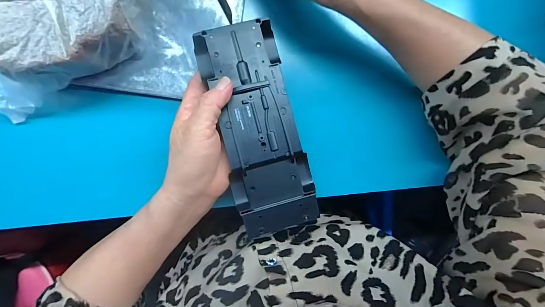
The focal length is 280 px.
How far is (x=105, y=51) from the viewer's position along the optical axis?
25.0 centimetres

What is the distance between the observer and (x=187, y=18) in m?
0.292

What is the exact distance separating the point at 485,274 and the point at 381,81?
211mm

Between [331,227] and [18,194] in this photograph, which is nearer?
[331,227]

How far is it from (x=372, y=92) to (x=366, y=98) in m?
0.010

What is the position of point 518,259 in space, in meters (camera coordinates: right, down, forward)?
(0.178, 0.077, 0.204)

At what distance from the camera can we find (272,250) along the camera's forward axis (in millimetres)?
317

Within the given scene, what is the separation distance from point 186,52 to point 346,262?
265 millimetres

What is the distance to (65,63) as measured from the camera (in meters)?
0.234

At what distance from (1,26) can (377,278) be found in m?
0.378

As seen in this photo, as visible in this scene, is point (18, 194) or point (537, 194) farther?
point (18, 194)

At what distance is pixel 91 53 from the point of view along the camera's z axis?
0.241 metres

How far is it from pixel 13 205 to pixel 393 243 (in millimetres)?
727

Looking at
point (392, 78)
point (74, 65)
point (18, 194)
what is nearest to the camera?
point (74, 65)

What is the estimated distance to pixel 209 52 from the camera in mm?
259

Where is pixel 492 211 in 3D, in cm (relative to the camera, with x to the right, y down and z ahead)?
(18.2, 4.8, 23.4)

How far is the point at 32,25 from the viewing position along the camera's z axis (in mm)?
225

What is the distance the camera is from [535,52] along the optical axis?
36.7 centimetres

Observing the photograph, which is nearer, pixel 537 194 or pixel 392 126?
pixel 537 194

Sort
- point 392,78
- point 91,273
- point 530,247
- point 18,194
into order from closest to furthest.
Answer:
point 530,247, point 91,273, point 392,78, point 18,194

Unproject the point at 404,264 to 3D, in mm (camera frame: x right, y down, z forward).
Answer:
(121, 102, 259)

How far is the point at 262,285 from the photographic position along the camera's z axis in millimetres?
272

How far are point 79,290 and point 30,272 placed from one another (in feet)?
1.232
